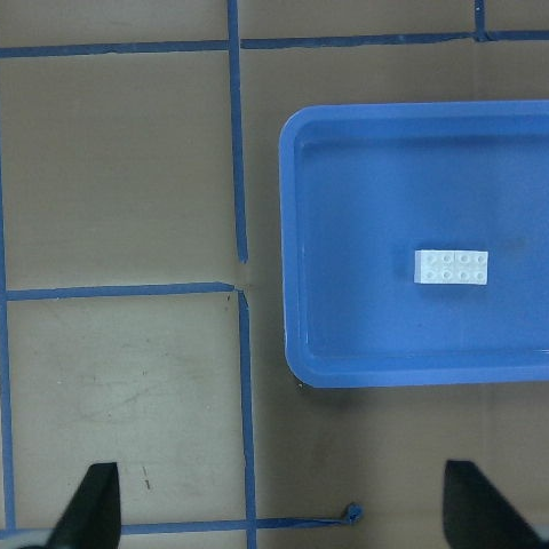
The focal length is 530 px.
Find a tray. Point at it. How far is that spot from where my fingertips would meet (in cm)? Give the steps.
Where the fingertips would meet: at (284, 466), depth ≈ 16.0 cm
Tray: at (423, 375), depth ≈ 50.3 cm
Ahead = object depth - fingertip depth = 50.3 - 16.0 = 34.3 cm
Right of the fingertips ≈ 15.9 cm
Down from the fingertips ≈ 3.6 cm
Total distance = √(ahead² + right² + down²) = √(34.3² + 15.9² + 3.6²) = 38.0 cm
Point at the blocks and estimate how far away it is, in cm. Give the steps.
Position in the image: (452, 267)
Edge pixels: (415, 266), (486, 268)
Size in pixels = √((486 - 415)² + (268 - 266)²) = 71 px
Physical size ≈ 6.8 cm
Distance from the camera = focal length · physical size / size in pixels = 530 · 6.8 / 71 = 50.8 cm
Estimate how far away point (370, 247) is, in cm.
53.2
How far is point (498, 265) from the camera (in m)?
0.53
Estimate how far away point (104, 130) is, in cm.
53.0
